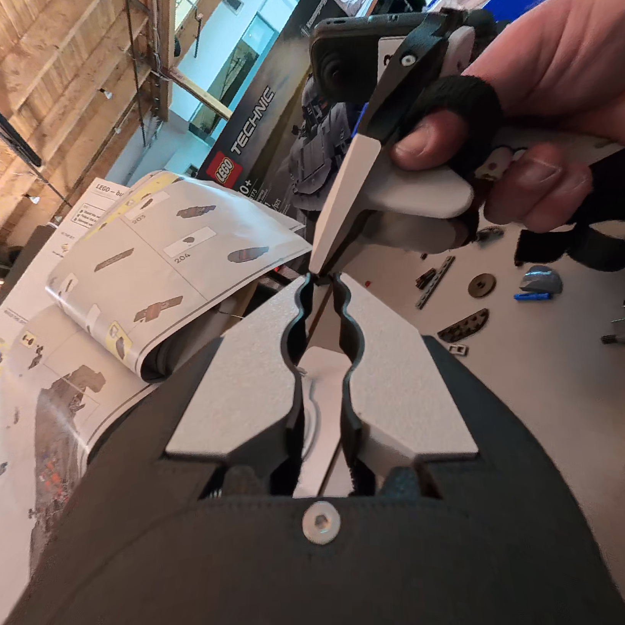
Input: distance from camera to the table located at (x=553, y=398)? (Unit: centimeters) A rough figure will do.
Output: 19 cm, roughly.
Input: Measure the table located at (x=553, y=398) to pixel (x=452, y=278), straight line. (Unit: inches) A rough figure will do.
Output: Looks like 6 in.
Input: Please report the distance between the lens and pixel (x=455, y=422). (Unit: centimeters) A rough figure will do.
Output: About 7 cm from the camera.
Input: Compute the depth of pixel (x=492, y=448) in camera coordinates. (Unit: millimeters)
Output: It's 63 mm away.
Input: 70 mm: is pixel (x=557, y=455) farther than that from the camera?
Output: Yes.
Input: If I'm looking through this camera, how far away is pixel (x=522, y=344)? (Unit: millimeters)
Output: Estimated at 217 mm.
